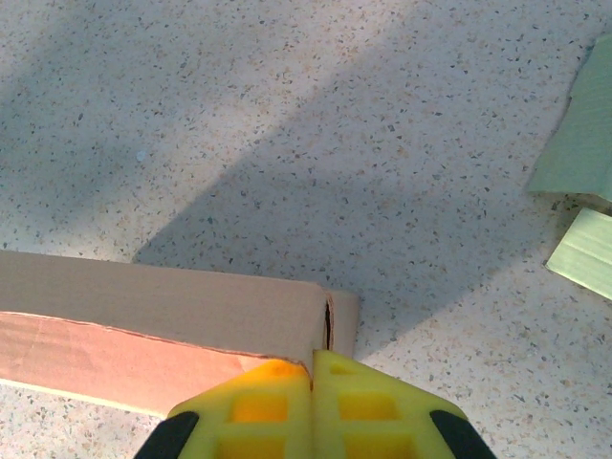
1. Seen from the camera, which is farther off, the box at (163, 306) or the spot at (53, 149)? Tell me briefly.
The spot at (53, 149), it's more distant.
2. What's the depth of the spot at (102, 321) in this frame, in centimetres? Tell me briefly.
Roughly 10.5cm from the viewpoint.
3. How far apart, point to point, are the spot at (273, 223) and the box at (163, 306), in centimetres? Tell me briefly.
12.0cm or so.
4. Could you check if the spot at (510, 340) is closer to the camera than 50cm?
Yes.
